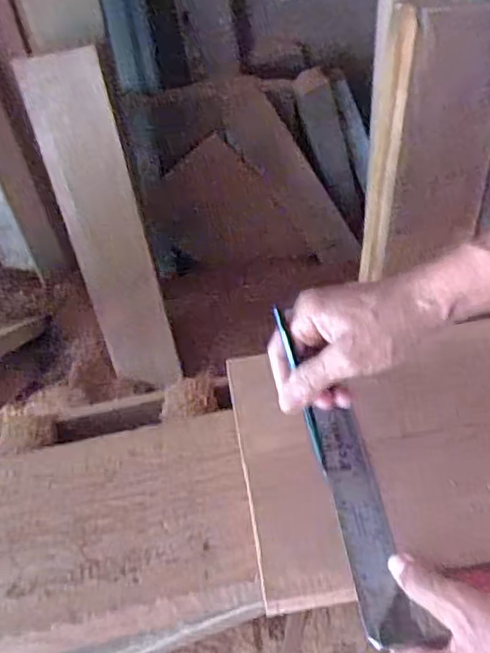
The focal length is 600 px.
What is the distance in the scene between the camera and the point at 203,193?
4.371 feet

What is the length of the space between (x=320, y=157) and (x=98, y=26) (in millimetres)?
543

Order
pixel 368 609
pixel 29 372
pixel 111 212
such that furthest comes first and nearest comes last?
1. pixel 29 372
2. pixel 111 212
3. pixel 368 609

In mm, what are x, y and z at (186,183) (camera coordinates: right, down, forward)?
(-128, -314, 1310)

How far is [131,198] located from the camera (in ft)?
3.392

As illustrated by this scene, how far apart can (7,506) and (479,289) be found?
405mm

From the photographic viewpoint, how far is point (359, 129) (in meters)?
1.302

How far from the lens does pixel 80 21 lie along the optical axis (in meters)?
1.021

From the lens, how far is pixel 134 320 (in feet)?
3.699

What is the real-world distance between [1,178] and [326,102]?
685 mm

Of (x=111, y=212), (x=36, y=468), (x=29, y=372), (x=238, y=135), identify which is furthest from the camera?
(x=238, y=135)

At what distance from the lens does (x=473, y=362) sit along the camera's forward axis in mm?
528

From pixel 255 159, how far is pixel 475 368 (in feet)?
2.954

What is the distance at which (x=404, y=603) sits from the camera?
1.345ft

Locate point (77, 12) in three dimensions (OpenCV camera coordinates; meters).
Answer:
(-0.284, -0.532, 1.007)

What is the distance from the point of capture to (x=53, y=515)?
499mm

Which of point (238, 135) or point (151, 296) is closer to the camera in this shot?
point (151, 296)

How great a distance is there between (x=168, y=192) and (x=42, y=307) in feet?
1.287

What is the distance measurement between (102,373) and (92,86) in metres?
0.534

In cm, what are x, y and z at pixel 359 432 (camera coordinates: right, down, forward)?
(9.3, 8.7, 49.5)

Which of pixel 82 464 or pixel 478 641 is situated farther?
pixel 82 464

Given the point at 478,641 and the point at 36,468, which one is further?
the point at 36,468

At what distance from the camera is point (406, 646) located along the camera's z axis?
1.305 feet
